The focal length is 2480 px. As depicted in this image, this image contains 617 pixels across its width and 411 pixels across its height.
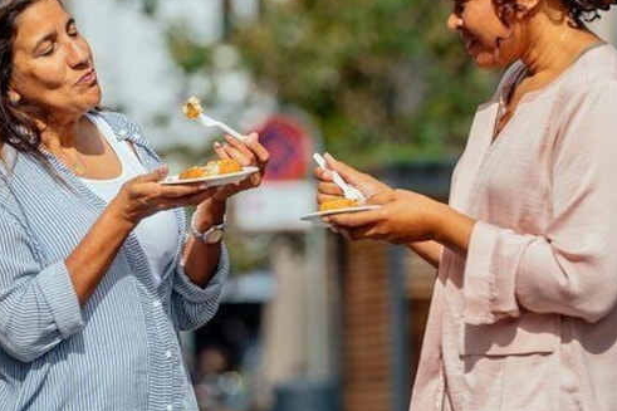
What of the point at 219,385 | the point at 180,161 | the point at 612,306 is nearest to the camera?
the point at 612,306

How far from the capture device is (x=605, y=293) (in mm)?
4411

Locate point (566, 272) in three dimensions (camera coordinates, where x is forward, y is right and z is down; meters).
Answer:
(4.43, 0.46, 0.12)

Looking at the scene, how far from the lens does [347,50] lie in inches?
911

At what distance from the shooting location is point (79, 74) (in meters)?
4.96

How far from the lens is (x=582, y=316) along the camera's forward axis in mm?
4440

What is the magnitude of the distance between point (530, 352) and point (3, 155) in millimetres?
1150

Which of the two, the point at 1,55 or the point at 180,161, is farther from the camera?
the point at 180,161

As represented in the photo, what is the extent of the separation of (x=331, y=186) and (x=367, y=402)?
46.4ft

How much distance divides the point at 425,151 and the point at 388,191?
52.6 ft

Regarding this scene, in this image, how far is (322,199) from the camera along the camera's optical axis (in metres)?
4.62

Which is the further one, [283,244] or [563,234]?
[283,244]

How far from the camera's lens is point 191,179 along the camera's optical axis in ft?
15.2

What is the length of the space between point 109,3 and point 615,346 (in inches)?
1488

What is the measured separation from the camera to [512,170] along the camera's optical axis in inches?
181

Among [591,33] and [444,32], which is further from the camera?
[444,32]

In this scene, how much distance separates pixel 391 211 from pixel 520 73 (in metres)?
0.48

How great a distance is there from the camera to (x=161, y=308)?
197 inches

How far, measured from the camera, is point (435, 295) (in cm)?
473

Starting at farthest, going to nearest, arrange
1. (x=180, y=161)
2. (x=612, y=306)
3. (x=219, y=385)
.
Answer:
(x=219, y=385), (x=180, y=161), (x=612, y=306)

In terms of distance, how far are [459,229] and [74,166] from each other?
0.90 meters

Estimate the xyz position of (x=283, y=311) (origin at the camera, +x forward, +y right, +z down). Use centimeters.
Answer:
(3170, -32, 135)

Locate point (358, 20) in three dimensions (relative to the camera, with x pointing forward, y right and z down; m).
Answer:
(23.37, 0.47, -1.75)
